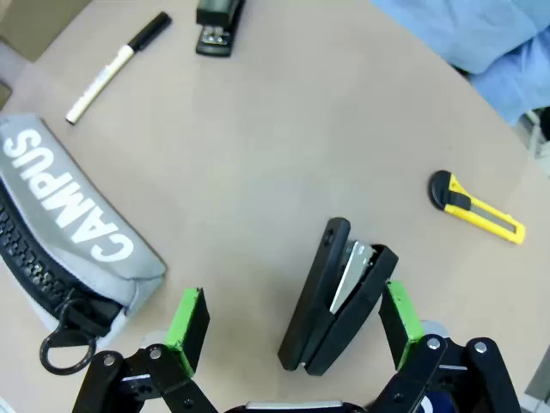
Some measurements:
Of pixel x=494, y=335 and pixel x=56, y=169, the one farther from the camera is pixel x=494, y=335.
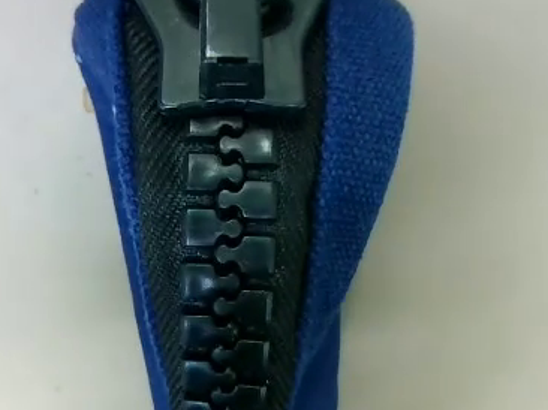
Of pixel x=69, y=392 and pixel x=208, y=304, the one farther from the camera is pixel x=69, y=392.
